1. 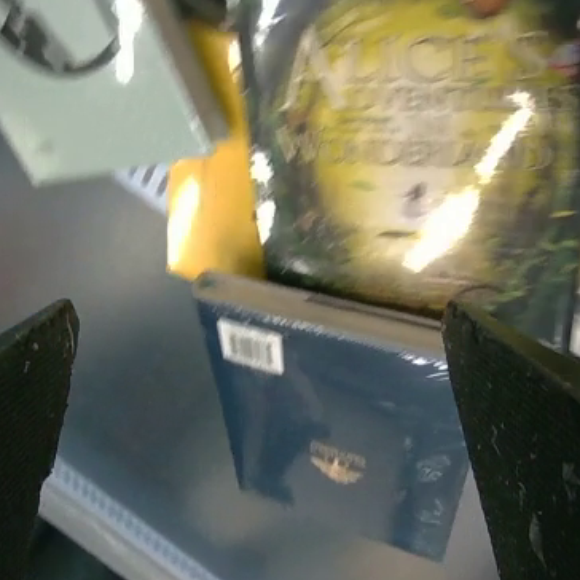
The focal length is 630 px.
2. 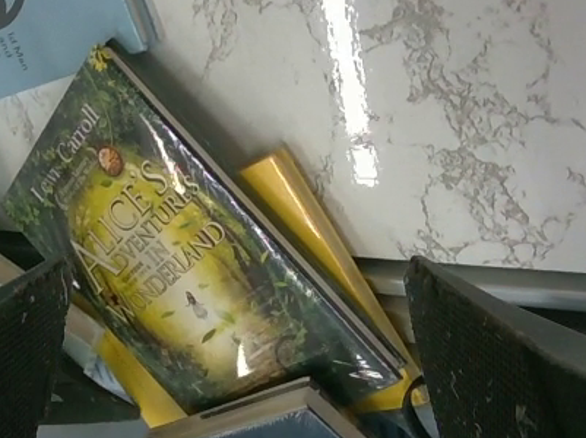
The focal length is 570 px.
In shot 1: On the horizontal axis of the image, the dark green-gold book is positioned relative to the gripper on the right.
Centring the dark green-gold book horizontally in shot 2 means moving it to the right.
